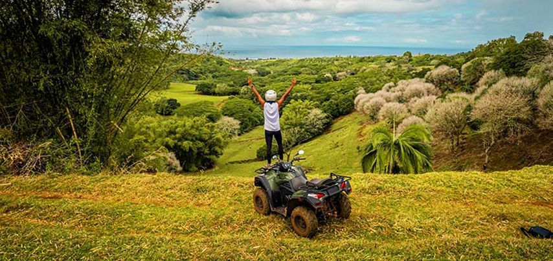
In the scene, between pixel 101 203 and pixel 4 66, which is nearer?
pixel 101 203

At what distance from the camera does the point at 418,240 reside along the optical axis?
5086 millimetres

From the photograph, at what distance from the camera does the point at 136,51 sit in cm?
984

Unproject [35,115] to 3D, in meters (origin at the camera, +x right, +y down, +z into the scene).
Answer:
(-7.19, -0.44, 9.16)

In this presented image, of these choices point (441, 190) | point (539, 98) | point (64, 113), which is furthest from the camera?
point (539, 98)

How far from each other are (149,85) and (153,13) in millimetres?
2511

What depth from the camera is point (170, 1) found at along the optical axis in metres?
9.98

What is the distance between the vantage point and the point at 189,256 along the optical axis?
4445 mm

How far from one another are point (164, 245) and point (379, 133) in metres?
10.2

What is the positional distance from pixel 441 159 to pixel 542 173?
21406 millimetres

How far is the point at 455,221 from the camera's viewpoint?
5.84m

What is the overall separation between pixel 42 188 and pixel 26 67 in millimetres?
3423

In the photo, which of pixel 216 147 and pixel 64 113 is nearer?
pixel 64 113

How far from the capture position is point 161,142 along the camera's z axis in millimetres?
37812

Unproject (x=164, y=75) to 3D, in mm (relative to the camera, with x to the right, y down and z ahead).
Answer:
(-4038, -1990, 11078)

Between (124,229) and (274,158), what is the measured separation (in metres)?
3.17

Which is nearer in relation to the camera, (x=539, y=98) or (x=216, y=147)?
(x=539, y=98)

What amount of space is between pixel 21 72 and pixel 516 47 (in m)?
51.6

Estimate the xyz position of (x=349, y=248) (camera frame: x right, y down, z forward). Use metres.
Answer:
(1.11, 1.79, 4.66)

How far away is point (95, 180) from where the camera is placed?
823cm

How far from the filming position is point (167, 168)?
98.2 feet

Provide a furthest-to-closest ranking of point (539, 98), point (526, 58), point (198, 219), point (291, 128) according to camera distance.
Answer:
1. point (291, 128)
2. point (526, 58)
3. point (539, 98)
4. point (198, 219)

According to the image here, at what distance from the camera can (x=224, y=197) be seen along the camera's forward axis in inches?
289
